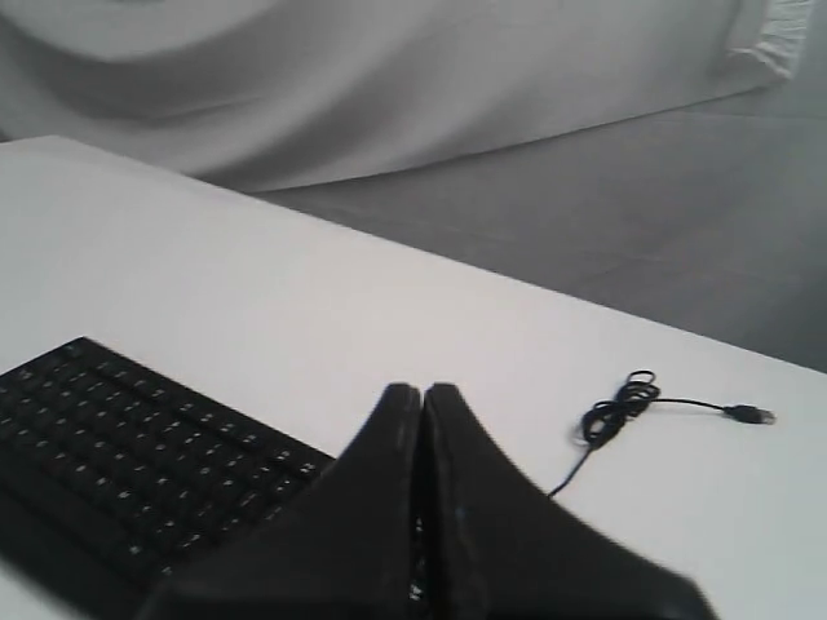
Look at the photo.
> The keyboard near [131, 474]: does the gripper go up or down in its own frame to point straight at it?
down
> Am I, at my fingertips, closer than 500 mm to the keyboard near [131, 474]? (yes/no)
yes
